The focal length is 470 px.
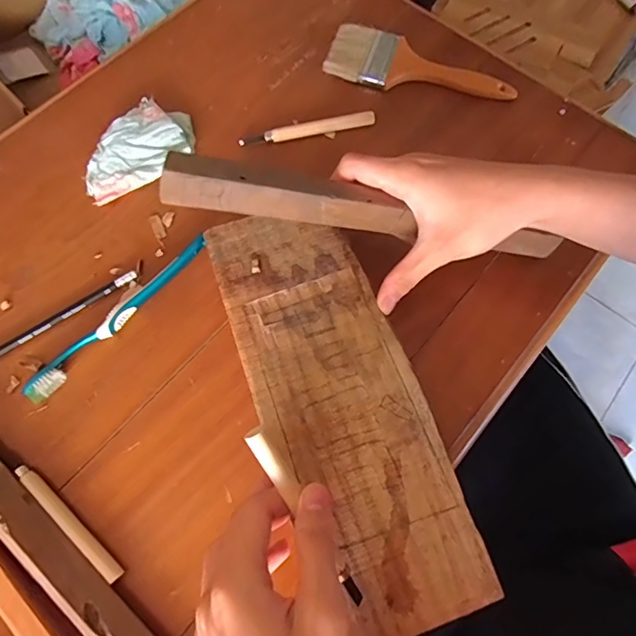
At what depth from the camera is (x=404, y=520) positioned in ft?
0.999

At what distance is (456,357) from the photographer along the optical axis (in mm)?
400

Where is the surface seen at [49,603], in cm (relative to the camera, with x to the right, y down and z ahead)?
(-17.5, 18.5, 30.6)

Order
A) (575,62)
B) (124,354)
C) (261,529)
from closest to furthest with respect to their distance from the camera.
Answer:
1. (261,529)
2. (124,354)
3. (575,62)

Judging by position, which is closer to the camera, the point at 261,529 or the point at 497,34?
the point at 261,529

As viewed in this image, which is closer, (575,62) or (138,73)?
(138,73)

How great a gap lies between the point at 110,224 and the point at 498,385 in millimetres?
364

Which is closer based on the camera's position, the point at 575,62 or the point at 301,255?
the point at 301,255

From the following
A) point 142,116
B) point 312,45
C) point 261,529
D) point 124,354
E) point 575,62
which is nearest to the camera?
point 261,529

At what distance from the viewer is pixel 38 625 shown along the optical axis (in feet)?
0.984

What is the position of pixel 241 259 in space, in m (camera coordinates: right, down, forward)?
(-0.059, -0.045, 0.366)

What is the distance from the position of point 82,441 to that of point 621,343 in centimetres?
116.9

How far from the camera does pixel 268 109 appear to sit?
0.466 meters

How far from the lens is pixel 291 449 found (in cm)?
31.8

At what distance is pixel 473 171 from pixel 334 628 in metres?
0.282

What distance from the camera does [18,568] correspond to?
0.314 m

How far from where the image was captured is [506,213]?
314 mm

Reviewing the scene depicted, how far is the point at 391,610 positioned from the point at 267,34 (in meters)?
0.538

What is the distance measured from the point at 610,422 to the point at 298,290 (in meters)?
0.986

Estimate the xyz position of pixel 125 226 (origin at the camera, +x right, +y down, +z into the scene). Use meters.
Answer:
(-0.170, -0.081, 0.417)

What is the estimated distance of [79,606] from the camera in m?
0.300

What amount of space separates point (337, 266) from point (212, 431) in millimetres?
160

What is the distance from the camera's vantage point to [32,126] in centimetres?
45.4
